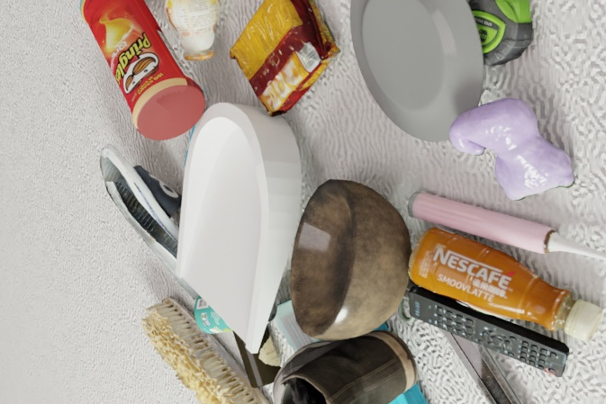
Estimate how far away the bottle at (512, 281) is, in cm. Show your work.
Edge pixels: (413, 249), (598, 326)
Actual span across the view ≈ 18.0 cm
Apparent span = √((598 − 413)² + (326 − 249)²) = 200 px
Focal length ≈ 830 px
Depth = focal length × actual span / apparent span = 830 × 18.0 / 200 = 74.7 cm
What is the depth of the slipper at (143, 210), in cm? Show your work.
Edge pixels: (105, 148), (174, 274)
Actual span across the view ≈ 19.9 cm
Apparent span = √((174 − 105)² + (274 − 148)²) = 144 px
Depth = focal length × actual span / apparent span = 830 × 19.9 / 144 = 114.7 cm
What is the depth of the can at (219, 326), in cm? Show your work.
Edge pixels: (194, 302), (287, 304)
Actual span across the view ≈ 11.7 cm
Apparent span = √((287 − 194)² + (304 − 302)²) = 93 px
Depth = focal length × actual span / apparent span = 830 × 11.7 / 93 = 104.4 cm
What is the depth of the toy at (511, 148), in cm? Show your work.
Edge pixels: (472, 108), (552, 189)
Actual span across the view ≈ 9.5 cm
Apparent span = √((552 − 472)² + (189 − 108)²) = 114 px
Depth = focal length × actual span / apparent span = 830 × 9.5 / 114 = 69.2 cm
